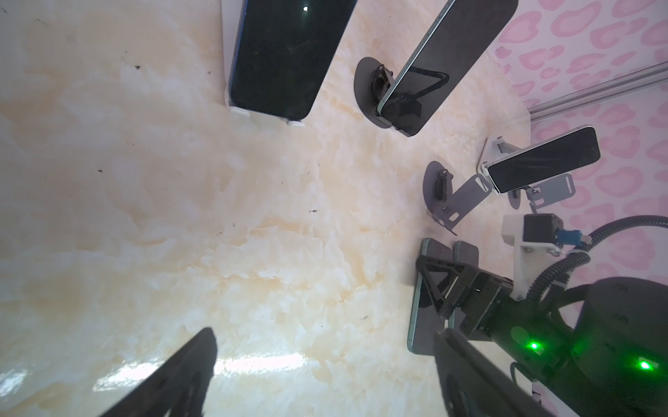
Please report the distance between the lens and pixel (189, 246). roughly 17.4 cm
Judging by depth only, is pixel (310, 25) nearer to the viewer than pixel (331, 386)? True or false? true
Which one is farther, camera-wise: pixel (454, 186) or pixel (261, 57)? pixel (454, 186)
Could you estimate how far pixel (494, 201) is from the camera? roughly 50.2 cm
